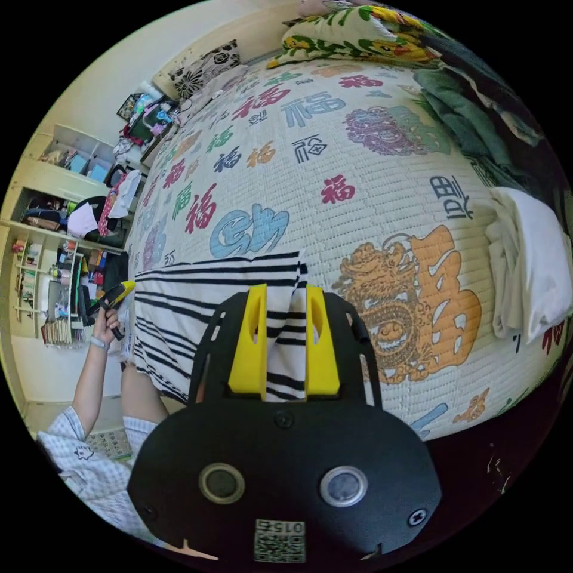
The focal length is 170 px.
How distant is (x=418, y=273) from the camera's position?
11.3 cm

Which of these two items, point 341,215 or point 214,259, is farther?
point 214,259

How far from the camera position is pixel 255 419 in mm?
44

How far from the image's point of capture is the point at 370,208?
0.134m

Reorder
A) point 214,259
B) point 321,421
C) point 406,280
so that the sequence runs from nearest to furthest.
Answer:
point 321,421, point 406,280, point 214,259

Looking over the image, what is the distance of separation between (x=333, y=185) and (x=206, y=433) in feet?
0.675

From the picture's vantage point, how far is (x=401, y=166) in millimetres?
122

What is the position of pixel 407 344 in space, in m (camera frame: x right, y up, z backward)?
(0.098, -0.042, -0.111)

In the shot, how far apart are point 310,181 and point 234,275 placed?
136mm

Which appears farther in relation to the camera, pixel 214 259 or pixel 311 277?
pixel 214 259

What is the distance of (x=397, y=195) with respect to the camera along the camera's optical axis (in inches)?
4.87

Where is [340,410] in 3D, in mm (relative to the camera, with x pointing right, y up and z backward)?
(18, -40, -46)

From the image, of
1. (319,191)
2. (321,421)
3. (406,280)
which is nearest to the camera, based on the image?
(321,421)

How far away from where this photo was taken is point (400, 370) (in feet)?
0.363

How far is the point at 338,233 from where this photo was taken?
5.69 inches

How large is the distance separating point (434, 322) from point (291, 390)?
5.62 inches

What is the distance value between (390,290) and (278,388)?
5.42 inches

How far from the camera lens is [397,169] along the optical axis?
0.123m

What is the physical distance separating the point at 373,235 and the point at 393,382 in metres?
0.128

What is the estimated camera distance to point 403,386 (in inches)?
4.21

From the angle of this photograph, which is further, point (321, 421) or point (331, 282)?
point (331, 282)

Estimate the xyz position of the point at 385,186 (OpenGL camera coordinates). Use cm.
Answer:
(9.7, 10.4, -12.9)
